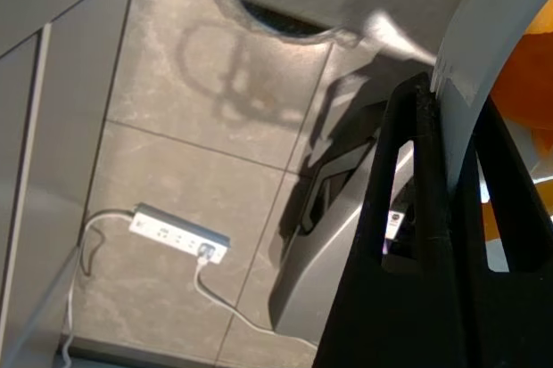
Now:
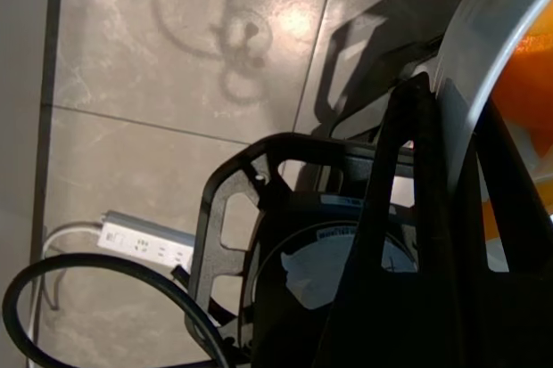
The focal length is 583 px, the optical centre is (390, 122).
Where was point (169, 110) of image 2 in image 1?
[196, 130]
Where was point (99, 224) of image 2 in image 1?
[131, 213]
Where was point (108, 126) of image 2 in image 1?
[147, 138]
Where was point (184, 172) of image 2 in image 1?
[202, 178]
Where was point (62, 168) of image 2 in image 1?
[107, 167]
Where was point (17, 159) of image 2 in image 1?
[83, 166]
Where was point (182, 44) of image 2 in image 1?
[211, 83]
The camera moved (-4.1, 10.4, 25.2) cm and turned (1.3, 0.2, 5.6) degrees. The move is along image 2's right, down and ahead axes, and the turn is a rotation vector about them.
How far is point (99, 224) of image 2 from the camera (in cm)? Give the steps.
Same point in image 1: (131, 213)
Lens distortion: small
With the camera's turn undone = (131, 213) rotated by (-1.3, -0.2, -5.6) degrees = (138, 252)
Shift in x = 138 − 99 = 39 px
Pixels from centre = 138 − 390 = -252 px
Depth = (focal length × move right − pixels from centre × move ahead) / shift = (583 × (-4.1) − (-252) × 25.2) / 39 = (-2390.3 − (-6350.4)) / 39 = 3960.1 / 39 = 101.5 cm
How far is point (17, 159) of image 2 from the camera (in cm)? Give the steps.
Same point in image 1: (83, 166)
Lens distortion: small
With the camera's turn undone = (83, 166) rotated by (-1.3, -0.2, -5.6) degrees = (86, 209)
Shift in x = 86 − 17 = 69 px
Pixels from centre = 86 − 390 = -304 px
Depth = (focal length × move right − pixels from centre × move ahead) / shift = (583 × (-4.1) − (-304) × 25.2) / 69 = (-2390.3 − (-7660.8)) / 69 = 5270.5 / 69 = 76.4 cm
